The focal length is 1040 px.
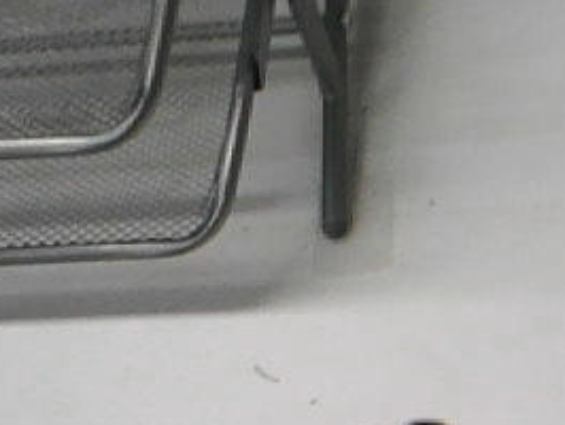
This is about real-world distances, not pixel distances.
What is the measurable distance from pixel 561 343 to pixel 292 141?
5.32 inches

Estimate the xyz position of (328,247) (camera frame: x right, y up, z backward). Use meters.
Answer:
(0.017, -0.013, -0.384)

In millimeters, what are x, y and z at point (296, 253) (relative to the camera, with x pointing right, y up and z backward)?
(5, -15, -387)

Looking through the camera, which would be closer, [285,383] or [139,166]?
[285,383]

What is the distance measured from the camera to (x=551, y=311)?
34.6 centimetres

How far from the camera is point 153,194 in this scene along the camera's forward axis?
38.0 cm

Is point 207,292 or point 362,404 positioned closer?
point 362,404

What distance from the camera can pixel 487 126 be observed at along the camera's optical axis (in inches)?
15.31

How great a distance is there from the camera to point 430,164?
0.388m

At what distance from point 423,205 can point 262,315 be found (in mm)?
71

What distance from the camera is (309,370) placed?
0.363 meters

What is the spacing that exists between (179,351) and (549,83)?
17.0cm

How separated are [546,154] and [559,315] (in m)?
0.064

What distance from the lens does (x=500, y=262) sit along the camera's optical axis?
14.18 inches

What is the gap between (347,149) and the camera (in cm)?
39.3

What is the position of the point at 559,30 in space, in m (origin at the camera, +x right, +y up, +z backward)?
(0.108, 0.071, -0.400)

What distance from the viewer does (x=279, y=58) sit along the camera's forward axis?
0.435 metres

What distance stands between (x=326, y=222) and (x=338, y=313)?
0.035 metres

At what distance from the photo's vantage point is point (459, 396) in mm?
341

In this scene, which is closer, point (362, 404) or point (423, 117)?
point (362, 404)

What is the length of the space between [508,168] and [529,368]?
78 millimetres
